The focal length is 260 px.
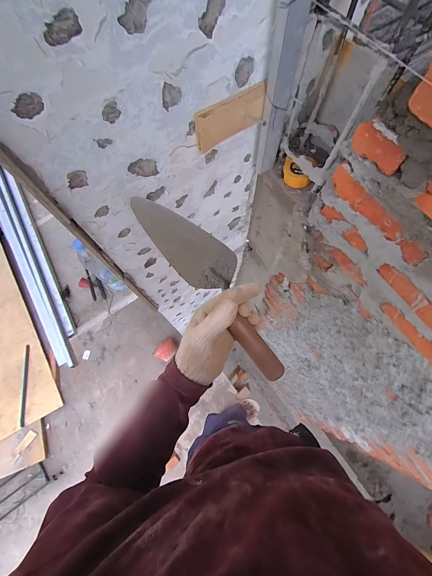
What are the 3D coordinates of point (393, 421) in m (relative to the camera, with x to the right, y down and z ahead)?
(0.507, 0.382, 0.735)

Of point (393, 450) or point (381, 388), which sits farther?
point (393, 450)

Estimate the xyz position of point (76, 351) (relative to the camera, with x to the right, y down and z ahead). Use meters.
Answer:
(-1.396, 0.635, 2.570)

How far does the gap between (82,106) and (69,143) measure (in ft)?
0.151

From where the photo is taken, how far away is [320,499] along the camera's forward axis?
23.9 centimetres

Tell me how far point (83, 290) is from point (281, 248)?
793 mm

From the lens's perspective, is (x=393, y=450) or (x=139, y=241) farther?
(x=393, y=450)

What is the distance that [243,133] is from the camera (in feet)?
1.543

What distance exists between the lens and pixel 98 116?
30.5 cm

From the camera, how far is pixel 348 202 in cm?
43.3

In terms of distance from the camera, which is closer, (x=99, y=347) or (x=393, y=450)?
(x=393, y=450)

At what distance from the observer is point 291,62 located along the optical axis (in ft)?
1.204

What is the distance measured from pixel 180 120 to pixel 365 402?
924mm

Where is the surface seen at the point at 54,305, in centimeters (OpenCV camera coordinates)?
(-63.0, 6.9, 99.9)

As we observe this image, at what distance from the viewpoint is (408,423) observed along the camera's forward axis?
668 mm

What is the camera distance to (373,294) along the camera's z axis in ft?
1.723

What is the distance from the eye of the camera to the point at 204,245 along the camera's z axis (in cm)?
35.1

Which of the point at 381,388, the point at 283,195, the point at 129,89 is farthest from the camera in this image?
the point at 381,388

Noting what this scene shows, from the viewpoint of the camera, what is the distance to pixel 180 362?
0.313 metres

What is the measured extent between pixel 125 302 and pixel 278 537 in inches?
38.96

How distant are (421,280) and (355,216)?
5.66 inches

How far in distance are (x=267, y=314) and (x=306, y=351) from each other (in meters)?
0.246

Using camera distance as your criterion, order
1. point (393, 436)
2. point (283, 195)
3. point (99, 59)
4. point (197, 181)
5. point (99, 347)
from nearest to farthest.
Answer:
point (99, 59)
point (197, 181)
point (283, 195)
point (393, 436)
point (99, 347)
